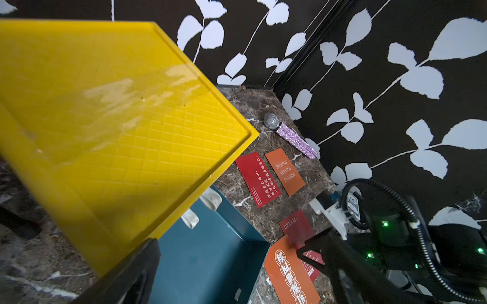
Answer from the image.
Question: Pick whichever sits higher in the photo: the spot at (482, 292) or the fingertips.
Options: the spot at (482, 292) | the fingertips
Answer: the fingertips

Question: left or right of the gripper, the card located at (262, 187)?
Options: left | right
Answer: right

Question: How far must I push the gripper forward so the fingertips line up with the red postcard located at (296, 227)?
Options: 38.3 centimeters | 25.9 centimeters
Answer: 25.9 centimeters

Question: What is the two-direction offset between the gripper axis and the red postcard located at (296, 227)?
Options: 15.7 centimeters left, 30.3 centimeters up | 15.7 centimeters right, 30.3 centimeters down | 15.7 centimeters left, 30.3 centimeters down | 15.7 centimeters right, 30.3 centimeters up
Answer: 15.7 centimeters right, 30.3 centimeters down

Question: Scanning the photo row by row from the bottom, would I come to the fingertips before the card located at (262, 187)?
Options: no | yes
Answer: yes

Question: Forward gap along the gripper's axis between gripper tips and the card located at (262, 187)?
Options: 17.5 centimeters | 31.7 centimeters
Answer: 31.7 centimeters

